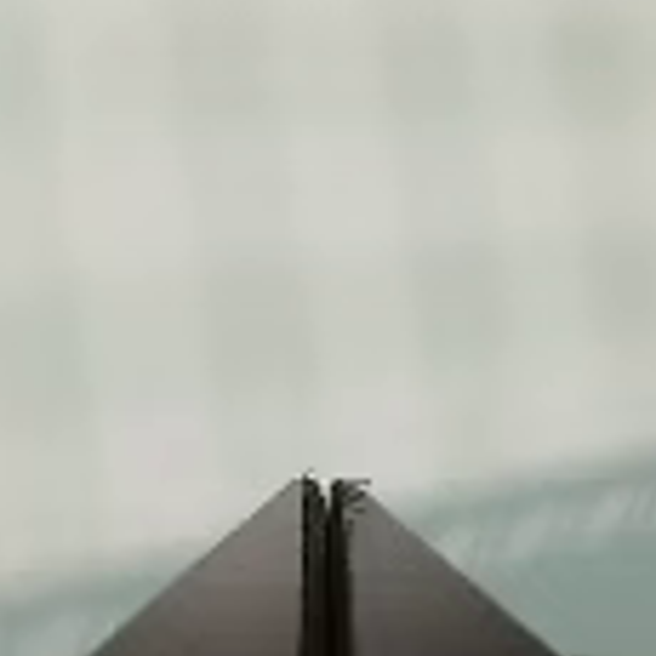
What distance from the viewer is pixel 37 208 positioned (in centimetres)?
42.0

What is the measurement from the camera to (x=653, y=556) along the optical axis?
1.675 feet

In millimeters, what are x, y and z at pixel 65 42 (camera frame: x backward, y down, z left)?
(-434, -90, 83)

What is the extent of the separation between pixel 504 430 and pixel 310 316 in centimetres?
8.5

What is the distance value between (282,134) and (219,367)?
8.4 cm

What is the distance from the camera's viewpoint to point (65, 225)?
1.388 feet

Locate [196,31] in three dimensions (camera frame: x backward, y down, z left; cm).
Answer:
(-45.3, -9.8, 4.3)

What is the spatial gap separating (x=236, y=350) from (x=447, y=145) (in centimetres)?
11.1

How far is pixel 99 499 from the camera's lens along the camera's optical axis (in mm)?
415

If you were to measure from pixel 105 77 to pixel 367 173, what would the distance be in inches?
3.81

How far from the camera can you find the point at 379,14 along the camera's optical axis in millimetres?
482

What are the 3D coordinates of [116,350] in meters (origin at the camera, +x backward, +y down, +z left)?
(-0.425, 0.007, 0.065)

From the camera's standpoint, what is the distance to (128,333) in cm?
42.7

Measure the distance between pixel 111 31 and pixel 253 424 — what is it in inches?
5.31

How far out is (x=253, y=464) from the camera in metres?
0.44

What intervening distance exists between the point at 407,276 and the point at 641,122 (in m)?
0.11

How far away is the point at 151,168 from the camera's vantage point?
44.0 centimetres

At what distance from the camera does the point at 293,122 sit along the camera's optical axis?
46.5 cm
